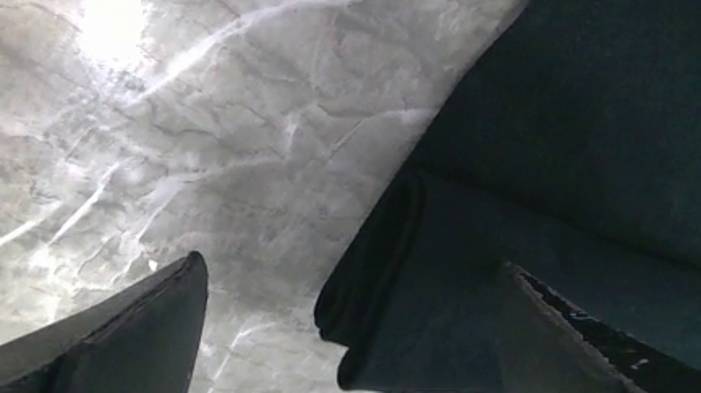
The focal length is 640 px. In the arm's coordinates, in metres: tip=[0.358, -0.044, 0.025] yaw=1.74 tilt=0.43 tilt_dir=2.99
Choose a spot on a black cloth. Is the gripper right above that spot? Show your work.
Black cloth: at (669, 143)
Going straight down, the gripper lands at: (342, 239)
Error right in the image ≈ 0.080 m
Error up in the image ≈ 0.026 m
Image right, in the arm's axes = (cos(yaw), sin(yaw)) = (cos(1.74), sin(1.74)) = (-0.168, 0.986)
Image up, in the arm's axes = (-sin(yaw), cos(yaw)) = (-0.986, -0.168)
Move = error right × image right + error up × image up = 0.080 × (-0.168, 0.986) + 0.026 × (-0.986, -0.168) = (-0.039, 0.075) m
Goal = tip + move = (0.358, -0.044) + (-0.039, 0.075) = (0.319, 0.031) m
Distance to move = √((-0.039)² + 0.075²) = 0.085 m
Lined up (within 0.02 m)? 0.085 ≥ 0.02, so no
